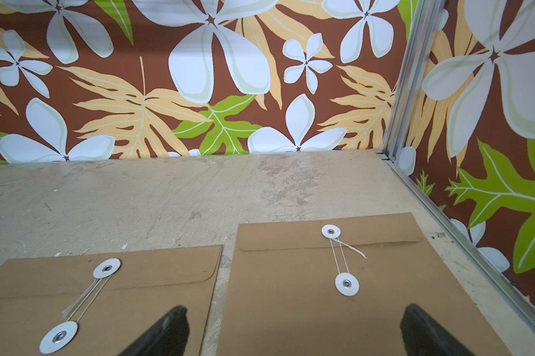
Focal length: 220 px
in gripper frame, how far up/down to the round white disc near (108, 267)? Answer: down: 87 millimetres
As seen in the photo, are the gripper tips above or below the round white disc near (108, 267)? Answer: below
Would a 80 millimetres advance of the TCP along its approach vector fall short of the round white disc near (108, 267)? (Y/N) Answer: Y
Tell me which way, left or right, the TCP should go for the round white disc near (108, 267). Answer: left
